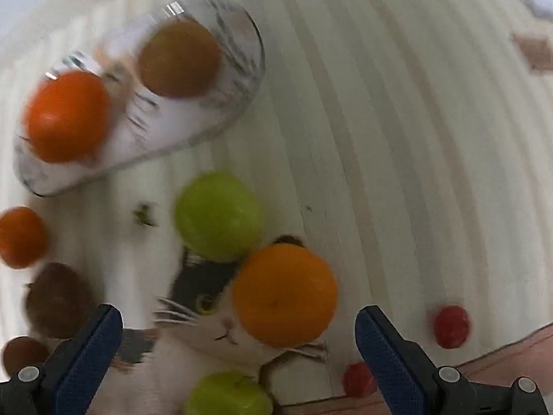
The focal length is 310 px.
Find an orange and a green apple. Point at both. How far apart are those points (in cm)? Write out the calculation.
Orange: pixel (285, 290), depth ≈ 16.9 cm
Green apple: pixel (227, 407), depth ≈ 17.4 cm
Difference in the image plane ≈ 8.6 cm
Depth difference = 17.4 − 16.9 = 0.5 cm
Straight-line distance = √(difference in the image plane² + depth difference²) = √(8.6² + 0.5²) = 8.6 cm
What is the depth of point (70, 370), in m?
0.070
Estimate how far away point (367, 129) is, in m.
0.214
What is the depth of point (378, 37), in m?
0.220
